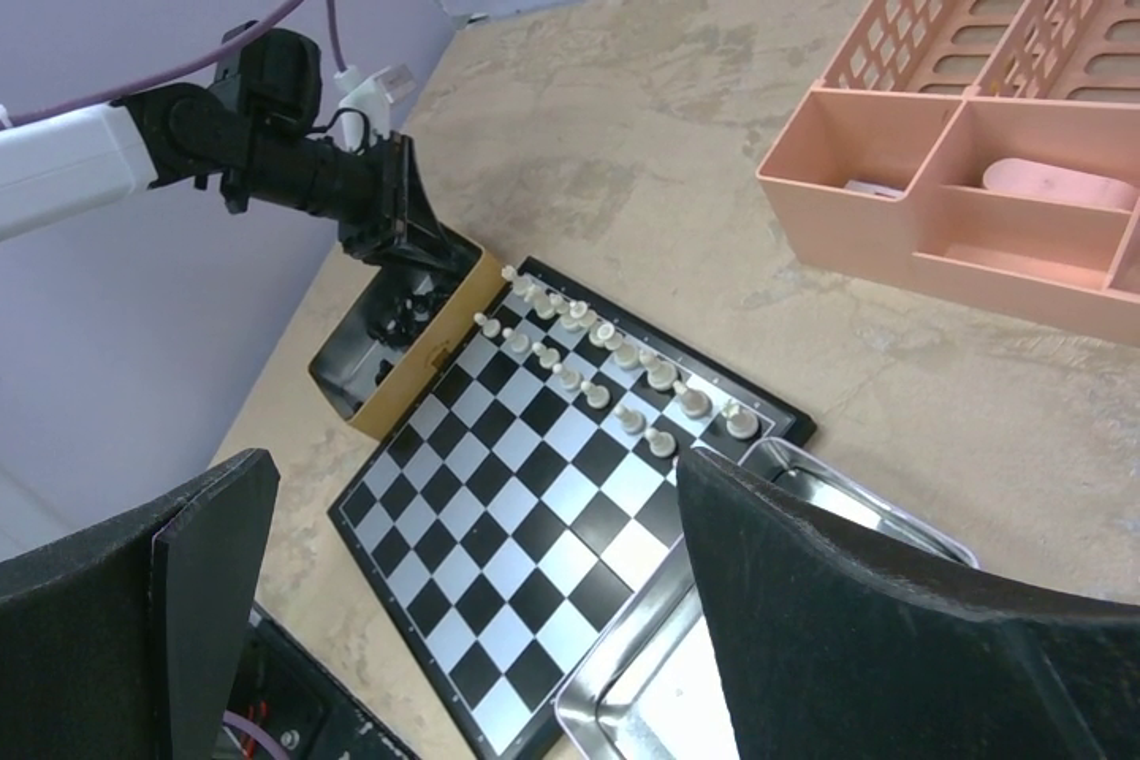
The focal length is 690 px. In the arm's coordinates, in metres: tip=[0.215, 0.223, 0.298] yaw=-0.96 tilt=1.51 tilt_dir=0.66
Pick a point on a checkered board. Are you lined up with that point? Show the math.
Checkered board: pixel (504, 513)
Where the gripper would land if lowered vertically: (821, 678)
Error right in the image ≈ -0.175 m
Error up in the image ≈ 0.129 m
Image right, in the arm's axes = (cos(yaw), sin(yaw)) = (cos(-0.96), sin(-0.96)) = (0.574, -0.819)
Image up, in the arm's axes = (-sin(yaw), cos(yaw)) = (0.819, 0.574)
Move = error right × image right + error up × image up = -0.175 × (0.574, -0.819) + 0.129 × (0.819, 0.574) = (0.005, 0.217) m
Goal = tip + move = (0.215, 0.223) + (0.005, 0.217) = (0.220, 0.440) m
Length of the move = √(0.005² + 0.217²) = 0.217 m
Lined up (within 0.02 m)? 0.217 ≥ 0.02, so no
